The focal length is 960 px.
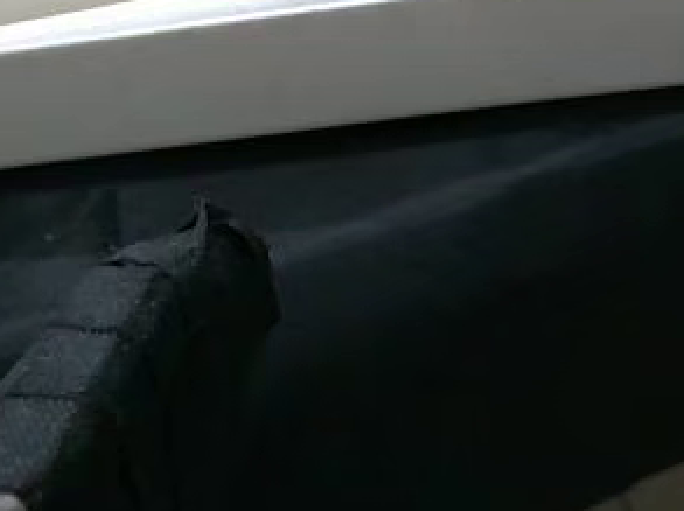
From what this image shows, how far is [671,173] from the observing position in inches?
8.90

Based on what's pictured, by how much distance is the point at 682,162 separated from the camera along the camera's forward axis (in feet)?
0.740

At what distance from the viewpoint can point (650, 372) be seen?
0.252 metres

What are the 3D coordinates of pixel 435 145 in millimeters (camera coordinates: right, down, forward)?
(24, -28, 245)

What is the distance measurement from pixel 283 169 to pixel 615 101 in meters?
0.089

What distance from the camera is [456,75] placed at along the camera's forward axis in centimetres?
23.8

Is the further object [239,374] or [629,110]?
[629,110]

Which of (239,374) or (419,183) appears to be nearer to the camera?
(239,374)

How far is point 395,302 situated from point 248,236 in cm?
13.0

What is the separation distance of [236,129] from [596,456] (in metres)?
0.134

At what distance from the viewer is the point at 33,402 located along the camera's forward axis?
73mm

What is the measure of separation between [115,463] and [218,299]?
0.077ft

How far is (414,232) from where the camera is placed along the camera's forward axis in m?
0.229

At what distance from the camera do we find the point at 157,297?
8.3cm

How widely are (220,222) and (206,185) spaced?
0.519 ft

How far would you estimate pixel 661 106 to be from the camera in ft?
0.763

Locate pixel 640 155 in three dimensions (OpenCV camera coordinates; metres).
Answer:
(0.074, -0.024, 0.226)

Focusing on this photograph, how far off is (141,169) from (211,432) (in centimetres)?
18.5

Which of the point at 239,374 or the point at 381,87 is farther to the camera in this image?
the point at 381,87

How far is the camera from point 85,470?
0.071 m

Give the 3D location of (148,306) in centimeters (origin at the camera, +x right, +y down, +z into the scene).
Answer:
(-1.6, 0.4, 8.2)
